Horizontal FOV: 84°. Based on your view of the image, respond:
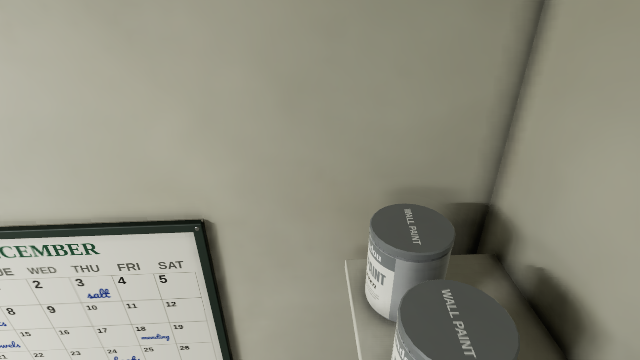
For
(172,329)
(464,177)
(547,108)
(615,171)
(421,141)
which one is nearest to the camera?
(615,171)

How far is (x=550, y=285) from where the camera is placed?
0.479 metres

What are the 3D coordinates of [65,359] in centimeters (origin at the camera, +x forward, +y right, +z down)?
(77.0, -54.8, 38.6)

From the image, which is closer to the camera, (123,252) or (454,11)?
(454,11)

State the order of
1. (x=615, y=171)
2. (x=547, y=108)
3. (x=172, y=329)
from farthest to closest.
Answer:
(x=172, y=329) > (x=547, y=108) > (x=615, y=171)

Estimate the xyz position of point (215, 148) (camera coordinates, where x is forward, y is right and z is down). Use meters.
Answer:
(0.554, -0.162, -0.049)

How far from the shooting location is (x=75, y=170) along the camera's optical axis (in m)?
0.561

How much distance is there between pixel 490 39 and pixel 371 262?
0.348 meters

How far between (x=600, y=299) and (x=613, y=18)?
0.985 ft

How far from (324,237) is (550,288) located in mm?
348

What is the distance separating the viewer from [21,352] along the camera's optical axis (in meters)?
0.752

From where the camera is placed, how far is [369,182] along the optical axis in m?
0.597

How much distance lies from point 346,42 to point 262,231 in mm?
345

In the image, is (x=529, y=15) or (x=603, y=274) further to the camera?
(x=529, y=15)

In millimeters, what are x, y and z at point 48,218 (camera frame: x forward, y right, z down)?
(602, -456, 65)

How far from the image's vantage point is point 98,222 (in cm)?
61.0

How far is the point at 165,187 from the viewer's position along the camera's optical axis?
583 millimetres

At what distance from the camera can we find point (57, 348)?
0.752 metres

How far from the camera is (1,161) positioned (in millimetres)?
547

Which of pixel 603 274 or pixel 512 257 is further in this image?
pixel 512 257

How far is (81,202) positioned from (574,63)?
735 mm

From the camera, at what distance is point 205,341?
0.763 m

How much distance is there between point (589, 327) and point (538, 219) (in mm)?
144
